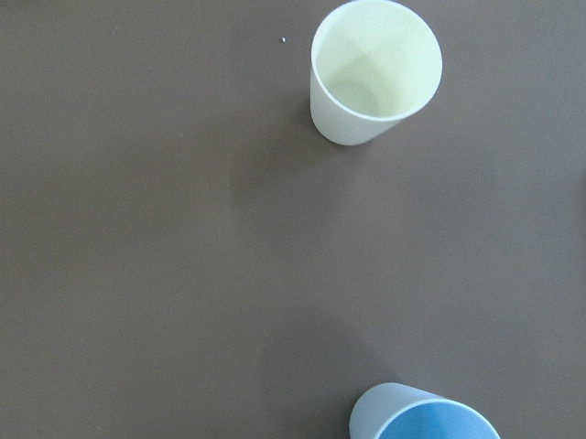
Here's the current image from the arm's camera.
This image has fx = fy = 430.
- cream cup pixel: 374,71
